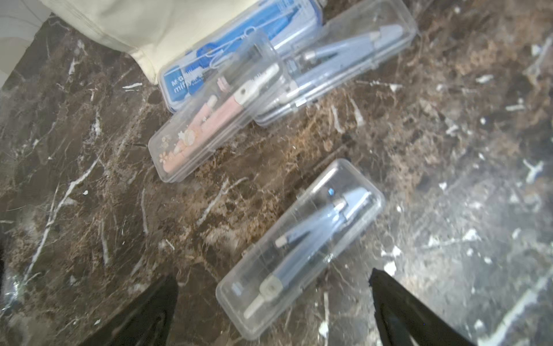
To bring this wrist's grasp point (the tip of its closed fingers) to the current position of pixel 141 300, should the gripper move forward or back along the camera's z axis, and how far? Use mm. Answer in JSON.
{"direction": "back", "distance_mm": 21}

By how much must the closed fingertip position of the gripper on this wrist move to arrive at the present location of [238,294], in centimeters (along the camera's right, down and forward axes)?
(-2.9, 4.2, 6.2)

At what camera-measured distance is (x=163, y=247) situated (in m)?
0.180

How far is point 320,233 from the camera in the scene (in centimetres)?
13.8

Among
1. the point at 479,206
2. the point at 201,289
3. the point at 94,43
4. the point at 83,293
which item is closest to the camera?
the point at 479,206

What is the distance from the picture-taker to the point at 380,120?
6.01 inches

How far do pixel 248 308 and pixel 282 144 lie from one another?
128 millimetres

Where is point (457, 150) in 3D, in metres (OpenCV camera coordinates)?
(0.132, -0.015, 0.139)

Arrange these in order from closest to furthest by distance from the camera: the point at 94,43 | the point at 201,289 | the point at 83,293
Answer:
1. the point at 201,289
2. the point at 83,293
3. the point at 94,43

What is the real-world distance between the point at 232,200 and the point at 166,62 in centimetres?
14.5

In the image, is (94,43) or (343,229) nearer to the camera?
(343,229)

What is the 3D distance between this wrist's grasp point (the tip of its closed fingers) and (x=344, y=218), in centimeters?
6.6

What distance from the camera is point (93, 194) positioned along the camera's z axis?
20.6 centimetres

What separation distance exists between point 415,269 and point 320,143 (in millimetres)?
109

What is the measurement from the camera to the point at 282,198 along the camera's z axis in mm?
162

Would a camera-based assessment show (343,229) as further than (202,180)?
No

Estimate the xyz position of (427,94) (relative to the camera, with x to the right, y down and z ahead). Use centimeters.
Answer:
(11.7, -5.6, 14.8)

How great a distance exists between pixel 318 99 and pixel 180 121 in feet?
0.395

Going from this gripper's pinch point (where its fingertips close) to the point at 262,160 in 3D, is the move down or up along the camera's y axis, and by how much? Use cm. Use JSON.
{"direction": "up", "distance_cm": 6.0}

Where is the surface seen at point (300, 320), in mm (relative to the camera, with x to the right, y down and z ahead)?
(20, 105, 147)

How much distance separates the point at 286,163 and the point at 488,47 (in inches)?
6.70

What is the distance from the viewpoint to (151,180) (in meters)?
0.192

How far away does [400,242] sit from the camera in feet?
0.458

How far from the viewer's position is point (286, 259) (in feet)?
0.484

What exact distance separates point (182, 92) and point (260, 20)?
0.092 m

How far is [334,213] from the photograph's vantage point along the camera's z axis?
0.443 feet

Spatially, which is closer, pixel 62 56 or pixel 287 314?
pixel 287 314
